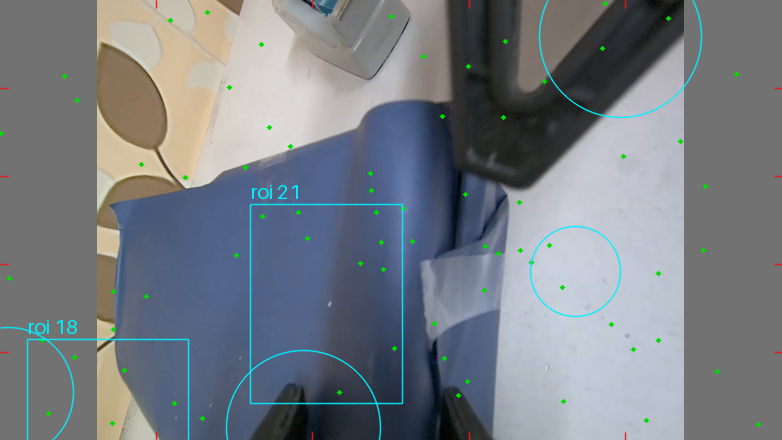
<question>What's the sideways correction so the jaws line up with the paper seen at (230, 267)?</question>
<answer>Left 0.067 m</answer>
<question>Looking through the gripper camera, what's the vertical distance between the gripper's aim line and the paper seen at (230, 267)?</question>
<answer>Up 0.008 m</answer>
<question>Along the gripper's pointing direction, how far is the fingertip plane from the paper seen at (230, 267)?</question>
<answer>0.063 m</answer>
